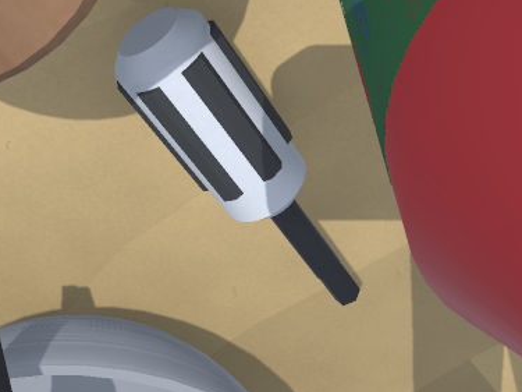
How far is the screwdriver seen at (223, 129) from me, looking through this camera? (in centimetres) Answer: 13.6 centimetres
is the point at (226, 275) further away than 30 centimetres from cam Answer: No
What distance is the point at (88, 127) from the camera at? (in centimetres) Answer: 15.6 centimetres
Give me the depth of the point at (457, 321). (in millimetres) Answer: 199 millimetres
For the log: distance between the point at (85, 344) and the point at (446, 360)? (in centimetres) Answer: 9.7 centimetres
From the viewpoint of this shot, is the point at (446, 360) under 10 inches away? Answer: Yes
